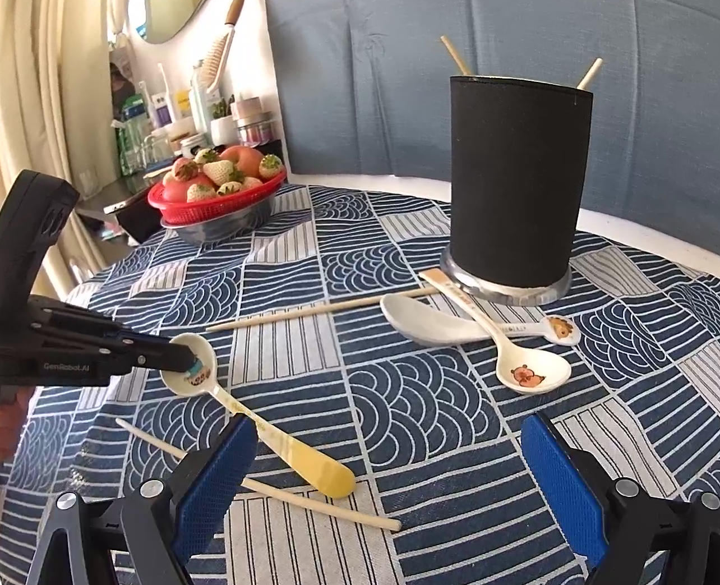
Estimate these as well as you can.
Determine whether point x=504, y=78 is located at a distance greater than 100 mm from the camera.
yes
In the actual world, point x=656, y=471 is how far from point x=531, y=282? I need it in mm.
159
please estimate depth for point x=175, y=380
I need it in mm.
200
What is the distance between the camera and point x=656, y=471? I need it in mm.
109
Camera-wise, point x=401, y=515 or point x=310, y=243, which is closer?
point x=401, y=515
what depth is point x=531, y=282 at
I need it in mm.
232
